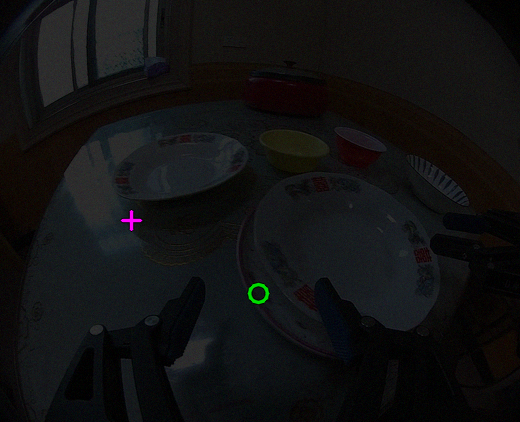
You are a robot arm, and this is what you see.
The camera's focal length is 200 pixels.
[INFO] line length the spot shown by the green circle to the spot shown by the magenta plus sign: 19.1 centimeters.
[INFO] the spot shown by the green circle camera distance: 13.6 centimeters.
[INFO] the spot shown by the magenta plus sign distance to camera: 22.3 centimeters.
